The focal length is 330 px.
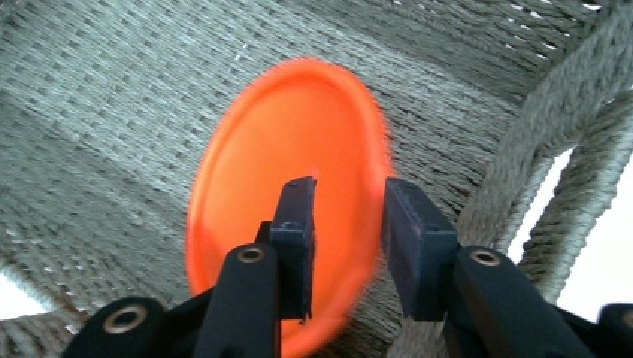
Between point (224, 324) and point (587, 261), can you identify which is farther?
point (587, 261)

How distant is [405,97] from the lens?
217 millimetres

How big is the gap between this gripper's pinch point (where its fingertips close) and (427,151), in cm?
11.8

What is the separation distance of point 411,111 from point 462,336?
172mm

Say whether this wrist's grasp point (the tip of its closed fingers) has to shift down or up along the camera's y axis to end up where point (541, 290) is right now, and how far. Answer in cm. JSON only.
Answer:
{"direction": "down", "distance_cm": 2.4}

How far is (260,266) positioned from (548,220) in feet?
0.291

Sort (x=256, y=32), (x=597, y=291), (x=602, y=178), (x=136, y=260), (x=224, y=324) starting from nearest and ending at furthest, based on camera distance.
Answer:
1. (x=224, y=324)
2. (x=602, y=178)
3. (x=597, y=291)
4. (x=136, y=260)
5. (x=256, y=32)

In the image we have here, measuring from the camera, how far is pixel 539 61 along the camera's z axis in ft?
0.653

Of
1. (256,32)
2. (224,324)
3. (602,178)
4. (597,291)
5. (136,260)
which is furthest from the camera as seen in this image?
(256,32)

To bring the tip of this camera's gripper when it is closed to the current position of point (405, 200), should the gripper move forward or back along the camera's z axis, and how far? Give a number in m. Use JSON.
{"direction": "back", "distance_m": 0.025}

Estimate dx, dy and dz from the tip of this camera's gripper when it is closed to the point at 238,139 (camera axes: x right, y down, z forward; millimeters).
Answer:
(-57, -31, 87)

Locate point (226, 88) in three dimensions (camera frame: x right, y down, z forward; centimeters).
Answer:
(-6.4, -6.5, 23.2)

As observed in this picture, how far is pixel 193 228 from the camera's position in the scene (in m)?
0.193

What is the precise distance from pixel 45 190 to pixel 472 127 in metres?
0.299

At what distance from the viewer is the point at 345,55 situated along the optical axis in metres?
0.228

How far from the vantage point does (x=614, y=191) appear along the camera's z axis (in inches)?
3.48

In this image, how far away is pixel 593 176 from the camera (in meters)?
0.091

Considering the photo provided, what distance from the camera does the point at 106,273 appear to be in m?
0.197

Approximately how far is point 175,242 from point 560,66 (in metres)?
0.250

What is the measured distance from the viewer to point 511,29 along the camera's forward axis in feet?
0.626

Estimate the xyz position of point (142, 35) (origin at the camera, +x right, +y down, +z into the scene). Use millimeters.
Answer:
(-134, -111, 248)

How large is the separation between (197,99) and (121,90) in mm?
61

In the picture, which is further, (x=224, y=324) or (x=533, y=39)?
(x=533, y=39)

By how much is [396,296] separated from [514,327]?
0.153 m

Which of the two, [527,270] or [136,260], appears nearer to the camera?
[527,270]

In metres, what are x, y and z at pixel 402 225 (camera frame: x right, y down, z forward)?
(0.022, 0.012, 0.084)

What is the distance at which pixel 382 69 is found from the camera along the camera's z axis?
222 millimetres
